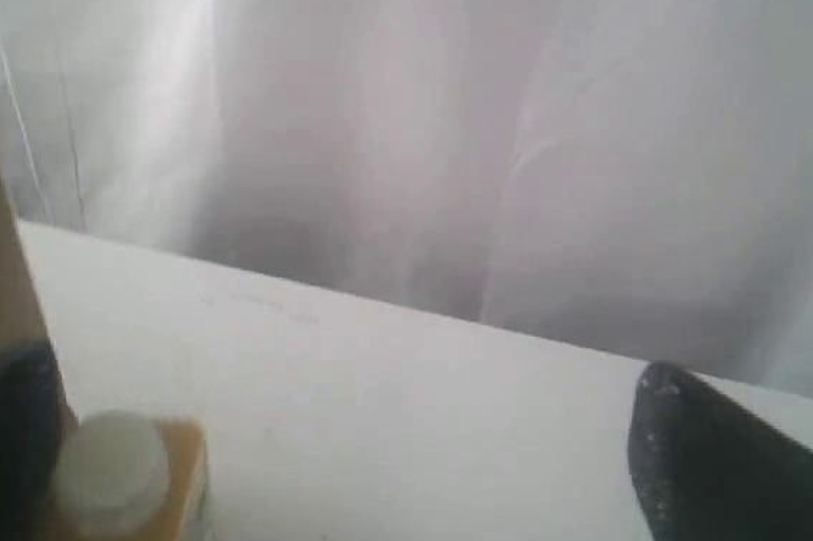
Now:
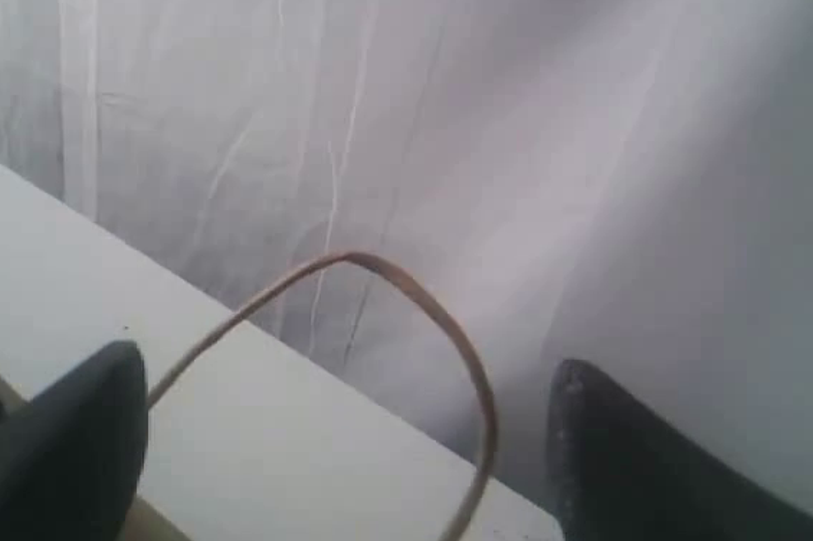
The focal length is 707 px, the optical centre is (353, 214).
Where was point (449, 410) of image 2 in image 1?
[179, 227]
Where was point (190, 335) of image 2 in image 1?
out of view
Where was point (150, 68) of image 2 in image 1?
out of view
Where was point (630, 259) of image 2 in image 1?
[252, 28]
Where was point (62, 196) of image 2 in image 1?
out of view
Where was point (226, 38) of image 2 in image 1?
out of view
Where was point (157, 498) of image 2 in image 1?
out of view
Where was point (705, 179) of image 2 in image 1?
out of view
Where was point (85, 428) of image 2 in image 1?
on the gripper
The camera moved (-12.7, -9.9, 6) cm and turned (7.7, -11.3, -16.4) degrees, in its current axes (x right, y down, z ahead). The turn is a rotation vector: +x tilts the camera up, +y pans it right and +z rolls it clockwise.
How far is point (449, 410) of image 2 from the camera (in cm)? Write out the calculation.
Same point in image 1: (179, 227)
Lens distortion: small
With the camera's turn undone = (179, 227) rotated by (-7.7, 11.3, 16.4) degrees = (309, 291)
Disparity in x = 309 − 449 = -140 px
Pixels from centre = 309 − 353 = -44 px
Depth = (focal length × move right − pixels from centre × move ahead) / disparity = (707 × (-12.7) − (-44) × 6) / (-140) = (-8978.9 − (-264)) / (-140) = -8714.9 / (-140) = 62.2 cm
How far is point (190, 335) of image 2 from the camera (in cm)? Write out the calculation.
Same point in image 1: out of view, so can't triangulate
Depth by eye ≈ 56.4 cm
